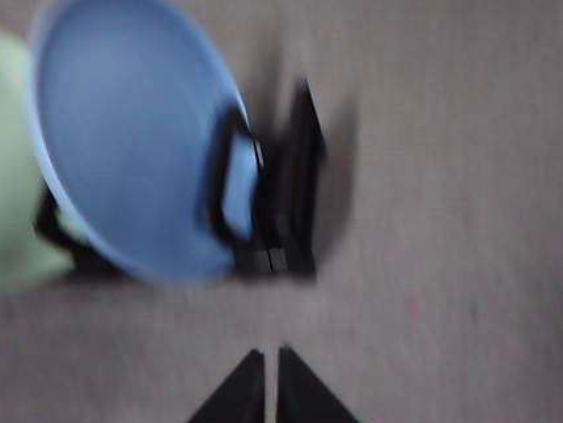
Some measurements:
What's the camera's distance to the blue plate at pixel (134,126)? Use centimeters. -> around 38.5cm
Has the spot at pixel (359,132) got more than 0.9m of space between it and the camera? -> no
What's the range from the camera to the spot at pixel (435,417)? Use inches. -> around 13.5in
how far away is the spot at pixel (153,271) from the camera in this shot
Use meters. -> around 0.338m
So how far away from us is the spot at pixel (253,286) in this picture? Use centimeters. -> around 41.4cm
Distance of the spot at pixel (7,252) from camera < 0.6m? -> yes
